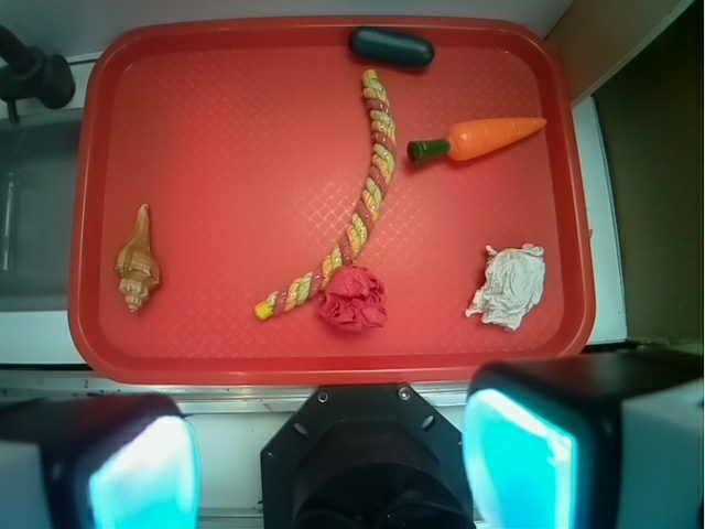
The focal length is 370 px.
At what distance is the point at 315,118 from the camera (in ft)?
0.991

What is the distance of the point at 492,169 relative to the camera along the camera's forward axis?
301 millimetres

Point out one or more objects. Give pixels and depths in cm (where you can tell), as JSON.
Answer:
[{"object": "toy carrot", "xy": [485, 138], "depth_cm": 28.3}, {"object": "seashell", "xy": [138, 260], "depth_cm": 27.3}, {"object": "twisted rope", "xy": [362, 218]}, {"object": "white paper", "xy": [507, 285], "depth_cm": 26.7}, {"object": "red paper wad", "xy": [353, 300], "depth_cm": 25.6}, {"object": "red tray", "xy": [219, 165], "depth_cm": 29.7}]

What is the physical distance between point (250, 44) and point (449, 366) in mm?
312

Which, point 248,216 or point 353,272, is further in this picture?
point 248,216

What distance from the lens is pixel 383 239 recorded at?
0.294 metres

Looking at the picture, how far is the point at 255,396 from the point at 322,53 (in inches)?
11.46

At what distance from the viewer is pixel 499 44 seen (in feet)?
1.008

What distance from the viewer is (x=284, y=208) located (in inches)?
11.60

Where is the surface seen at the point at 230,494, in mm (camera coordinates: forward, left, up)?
(275, 82, -176)

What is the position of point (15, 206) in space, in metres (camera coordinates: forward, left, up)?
(0.294, 0.279, 0.055)

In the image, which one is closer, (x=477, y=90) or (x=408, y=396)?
(x=408, y=396)

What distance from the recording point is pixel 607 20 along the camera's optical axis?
9.39 inches

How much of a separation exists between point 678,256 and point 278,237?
30.5cm

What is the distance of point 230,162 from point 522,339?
0.912 feet

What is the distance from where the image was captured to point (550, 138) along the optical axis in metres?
0.301

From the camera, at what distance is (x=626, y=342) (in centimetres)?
29.5
